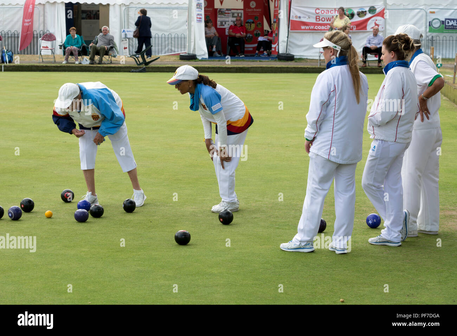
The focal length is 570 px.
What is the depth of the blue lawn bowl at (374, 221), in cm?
591.8
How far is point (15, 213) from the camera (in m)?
6.082
